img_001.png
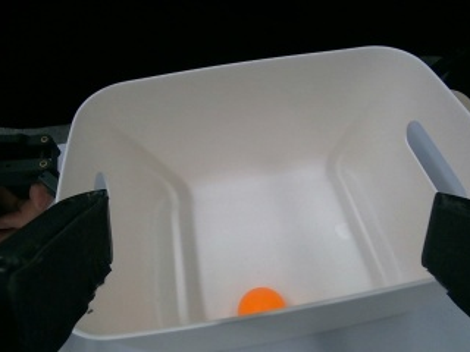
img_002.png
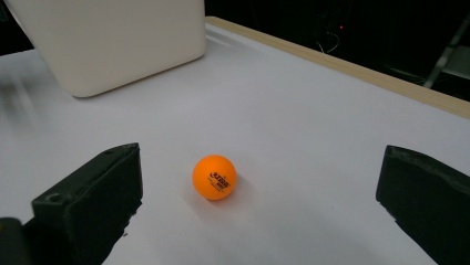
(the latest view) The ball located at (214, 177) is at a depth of 197 mm.
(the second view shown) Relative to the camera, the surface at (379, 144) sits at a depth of 262 mm.
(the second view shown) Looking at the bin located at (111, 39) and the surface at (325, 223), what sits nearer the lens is the surface at (325, 223).
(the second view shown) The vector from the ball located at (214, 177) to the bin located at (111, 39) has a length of 250 mm.
